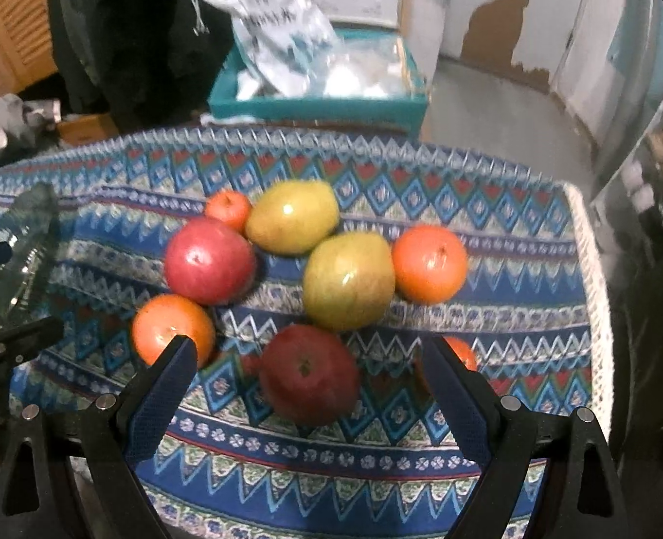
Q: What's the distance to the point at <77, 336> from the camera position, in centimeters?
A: The camera is 20.6 centimeters from the point at <77, 336>.
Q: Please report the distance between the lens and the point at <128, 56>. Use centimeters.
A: Looks like 37.4 centimeters.
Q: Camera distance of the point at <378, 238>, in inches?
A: Around 8.8 inches.
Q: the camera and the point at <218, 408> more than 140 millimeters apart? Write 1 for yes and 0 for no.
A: 1
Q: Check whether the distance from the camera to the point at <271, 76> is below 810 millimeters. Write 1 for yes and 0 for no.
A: 1
